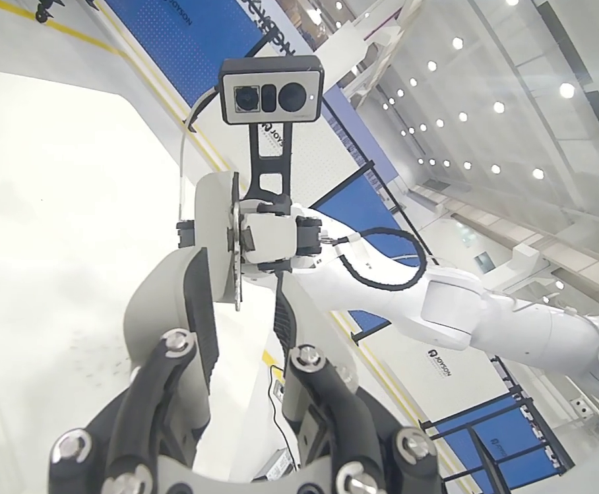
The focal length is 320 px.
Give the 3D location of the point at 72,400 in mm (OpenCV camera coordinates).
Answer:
(-199, 135, 237)

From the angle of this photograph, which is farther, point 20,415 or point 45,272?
point 45,272

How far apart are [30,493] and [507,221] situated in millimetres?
7223

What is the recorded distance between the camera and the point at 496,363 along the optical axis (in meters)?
3.883

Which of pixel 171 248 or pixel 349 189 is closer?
pixel 171 248

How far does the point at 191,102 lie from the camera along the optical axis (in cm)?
310.2

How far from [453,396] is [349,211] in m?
2.728

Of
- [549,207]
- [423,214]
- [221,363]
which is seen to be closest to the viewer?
[221,363]

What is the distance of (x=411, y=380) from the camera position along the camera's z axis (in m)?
4.012

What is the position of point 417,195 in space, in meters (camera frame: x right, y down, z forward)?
(2.407, -1.043, 7.030)

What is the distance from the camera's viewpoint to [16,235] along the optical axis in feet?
0.911

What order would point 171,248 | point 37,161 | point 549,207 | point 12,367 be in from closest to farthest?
1. point 12,367
2. point 37,161
3. point 171,248
4. point 549,207

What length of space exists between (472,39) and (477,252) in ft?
11.237

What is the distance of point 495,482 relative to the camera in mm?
1618

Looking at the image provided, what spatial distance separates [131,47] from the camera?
2.968 m

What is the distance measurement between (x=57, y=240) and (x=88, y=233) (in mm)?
49

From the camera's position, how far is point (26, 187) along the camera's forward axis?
320 millimetres

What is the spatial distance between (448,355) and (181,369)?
4371mm

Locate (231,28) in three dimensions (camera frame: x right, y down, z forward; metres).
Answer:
(-0.605, -1.942, 2.880)

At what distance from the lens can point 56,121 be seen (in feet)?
1.410

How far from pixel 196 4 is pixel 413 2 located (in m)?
3.579

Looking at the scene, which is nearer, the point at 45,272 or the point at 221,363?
the point at 45,272

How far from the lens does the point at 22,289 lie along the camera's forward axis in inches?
9.92
